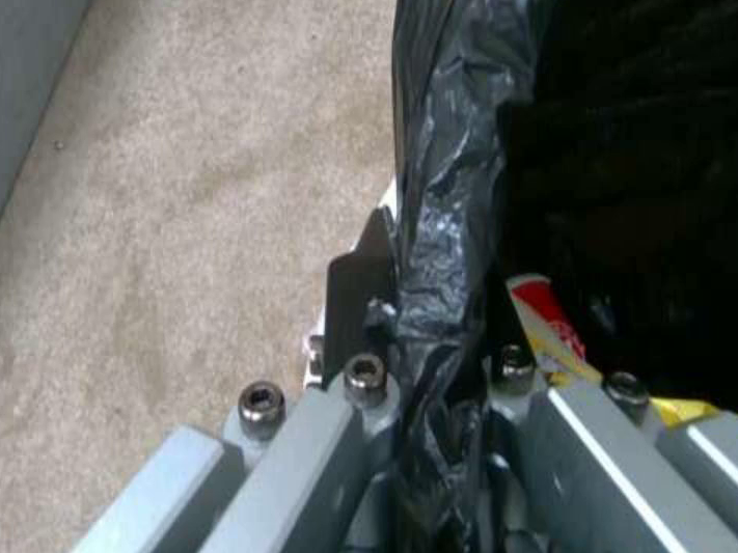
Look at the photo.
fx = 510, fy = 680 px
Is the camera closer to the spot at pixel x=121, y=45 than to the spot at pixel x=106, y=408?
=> no
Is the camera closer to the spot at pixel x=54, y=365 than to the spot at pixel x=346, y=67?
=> yes
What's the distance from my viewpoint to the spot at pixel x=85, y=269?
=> 489 mm
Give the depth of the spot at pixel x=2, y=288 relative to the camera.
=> 491 mm
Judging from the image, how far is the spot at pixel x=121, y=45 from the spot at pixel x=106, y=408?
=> 353 mm
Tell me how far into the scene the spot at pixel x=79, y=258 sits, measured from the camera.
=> 494 mm
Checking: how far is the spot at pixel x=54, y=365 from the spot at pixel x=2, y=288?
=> 101 mm
